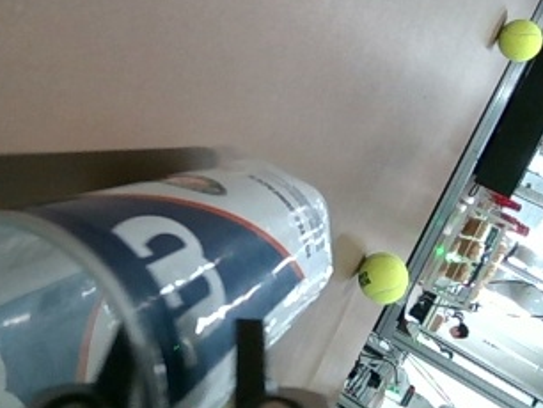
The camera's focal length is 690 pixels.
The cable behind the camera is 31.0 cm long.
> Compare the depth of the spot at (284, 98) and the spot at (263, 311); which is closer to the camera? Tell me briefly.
The spot at (263, 311) is nearer.
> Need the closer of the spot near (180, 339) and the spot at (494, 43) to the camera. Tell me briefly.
I'd say the spot near (180, 339).
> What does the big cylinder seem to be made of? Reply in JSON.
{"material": "clear plastic"}
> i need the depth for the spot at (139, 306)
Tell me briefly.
0.145 m.
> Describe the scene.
A shiny cylindrical container with a blue and white label fills the lower left, close to the camera. Tennis balls rest on a pale tabletop near its metal edge. Beyond the edge is a bright, cluttered room.
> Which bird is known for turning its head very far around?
The owl
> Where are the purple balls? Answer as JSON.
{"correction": "The balls are yellow-green, not purple", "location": "on the table, near its edge"}
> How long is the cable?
The cable is 31.0 cm long.
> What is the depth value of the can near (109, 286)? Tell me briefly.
0.144 m.
